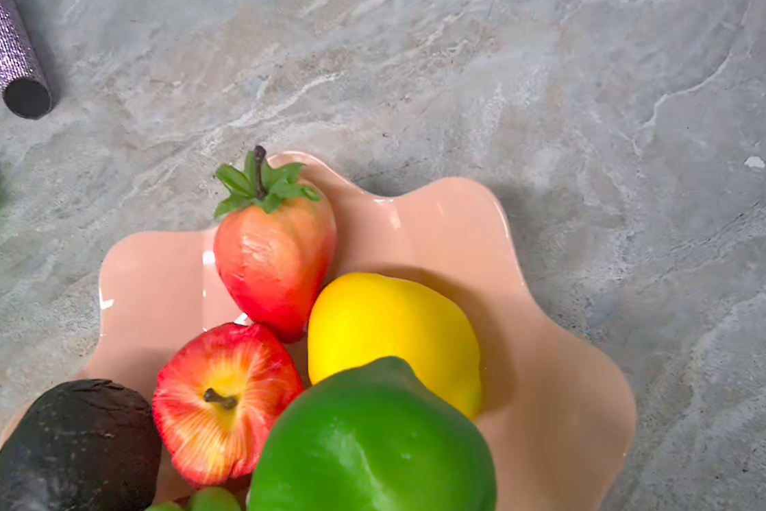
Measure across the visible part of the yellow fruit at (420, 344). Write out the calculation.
True span ≈ 7.0 cm
Edge pixels: (310, 320), (480, 358)
Span in the image = √((480 − 310)² + (358 − 320)²) = 174 px
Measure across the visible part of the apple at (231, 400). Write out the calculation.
True span ≈ 5.9 cm
Edge pixels: (159, 432), (298, 371)
Span in the image = √((298 − 159)² + (432 − 371)²) = 152 px
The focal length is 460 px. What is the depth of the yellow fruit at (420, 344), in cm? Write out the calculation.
Depth = focal length × true span ÷ span in the image = 460 × 7.0 ÷ 174 = 18.5 cm
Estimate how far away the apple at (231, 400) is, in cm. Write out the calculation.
Depth = focal length × true span ÷ span in the image = 460 × 5.9 ÷ 152 = 17.9 cm
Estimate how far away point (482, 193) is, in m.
0.19
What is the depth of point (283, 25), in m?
0.39
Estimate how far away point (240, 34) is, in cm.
39.6
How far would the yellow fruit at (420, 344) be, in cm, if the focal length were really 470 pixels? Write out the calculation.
Depth = focal length × true span ÷ span in the image = 470 × 7.0 ÷ 174 = 18.9 cm
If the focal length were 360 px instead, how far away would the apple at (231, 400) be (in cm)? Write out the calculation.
Depth = focal length × true span ÷ span in the image = 360 × 5.9 ÷ 152 = 14.0 cm
